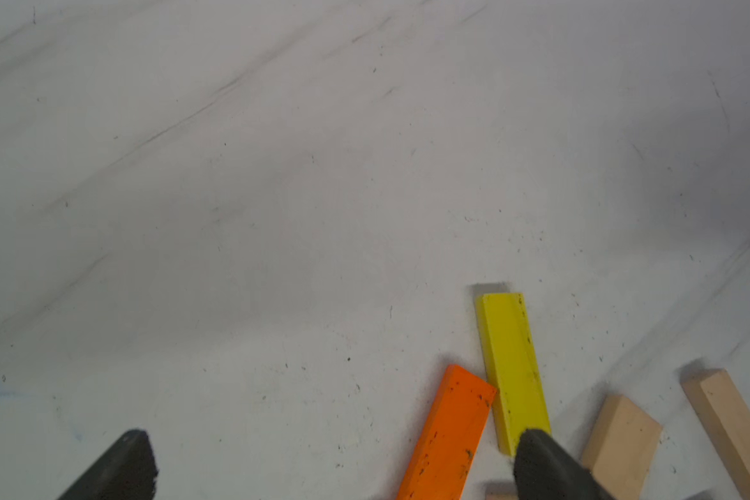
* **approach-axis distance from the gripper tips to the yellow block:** 13.1 centimeters
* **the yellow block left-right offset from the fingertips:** 11.6 centimeters to the right
